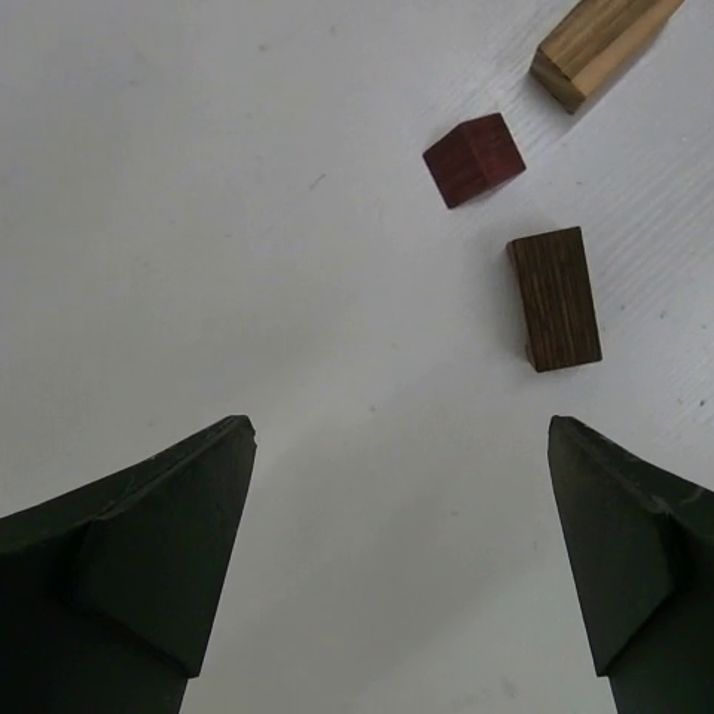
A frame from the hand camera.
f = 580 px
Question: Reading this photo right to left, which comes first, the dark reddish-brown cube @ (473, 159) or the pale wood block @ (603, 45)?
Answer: The pale wood block.

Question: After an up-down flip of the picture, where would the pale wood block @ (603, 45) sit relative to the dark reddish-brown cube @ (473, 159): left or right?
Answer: Right.

